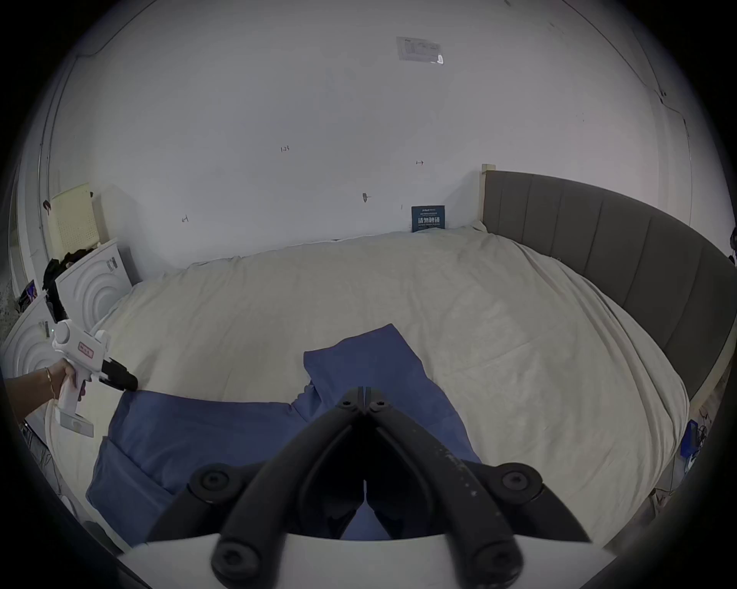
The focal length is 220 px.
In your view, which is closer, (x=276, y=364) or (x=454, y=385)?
(x=454, y=385)

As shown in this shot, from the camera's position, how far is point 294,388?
30.0 cm

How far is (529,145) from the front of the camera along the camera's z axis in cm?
82.0

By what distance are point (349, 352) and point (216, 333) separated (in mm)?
324

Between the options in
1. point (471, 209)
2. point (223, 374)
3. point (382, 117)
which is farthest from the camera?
point (471, 209)

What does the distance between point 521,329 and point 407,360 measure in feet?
0.782

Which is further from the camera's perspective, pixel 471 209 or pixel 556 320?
pixel 471 209

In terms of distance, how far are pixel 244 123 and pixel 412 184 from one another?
85.5 centimetres

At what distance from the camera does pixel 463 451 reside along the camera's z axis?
0.196m

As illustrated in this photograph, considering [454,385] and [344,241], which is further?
[344,241]

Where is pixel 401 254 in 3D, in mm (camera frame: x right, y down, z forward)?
(109, -136, 711)

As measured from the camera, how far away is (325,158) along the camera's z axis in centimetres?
83.4

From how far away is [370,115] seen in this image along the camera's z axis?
0.752 meters

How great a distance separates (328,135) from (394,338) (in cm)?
90.4

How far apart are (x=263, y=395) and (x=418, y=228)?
99.0 centimetres

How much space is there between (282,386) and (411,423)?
0.292 metres

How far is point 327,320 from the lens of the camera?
0.440m

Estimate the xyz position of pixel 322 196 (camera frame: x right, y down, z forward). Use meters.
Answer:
(-0.212, -0.451, 0.921)

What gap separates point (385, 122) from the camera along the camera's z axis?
774 mm

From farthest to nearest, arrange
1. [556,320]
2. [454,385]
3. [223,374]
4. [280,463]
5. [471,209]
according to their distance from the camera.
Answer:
[471,209]
[556,320]
[223,374]
[454,385]
[280,463]

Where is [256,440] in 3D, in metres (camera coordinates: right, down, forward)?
(-0.149, 0.193, 0.221)

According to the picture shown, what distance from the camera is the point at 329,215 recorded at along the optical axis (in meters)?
0.968

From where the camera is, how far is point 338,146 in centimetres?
81.2
